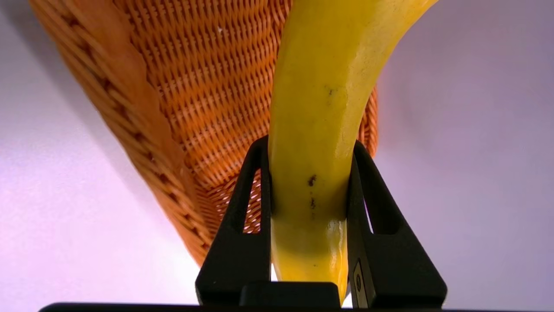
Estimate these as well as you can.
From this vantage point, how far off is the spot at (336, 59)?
77 mm
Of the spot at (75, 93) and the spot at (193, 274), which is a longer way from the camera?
the spot at (193, 274)
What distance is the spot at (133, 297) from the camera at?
253 mm
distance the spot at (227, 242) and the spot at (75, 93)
170 mm
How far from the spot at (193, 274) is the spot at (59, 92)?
208 mm
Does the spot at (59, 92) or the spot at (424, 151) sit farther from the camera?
the spot at (424, 151)
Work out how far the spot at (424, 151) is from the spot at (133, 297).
366 mm
